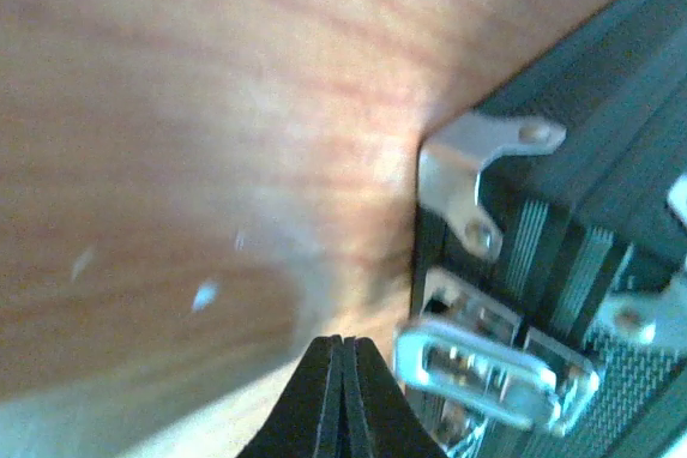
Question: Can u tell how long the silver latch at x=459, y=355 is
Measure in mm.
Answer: 38

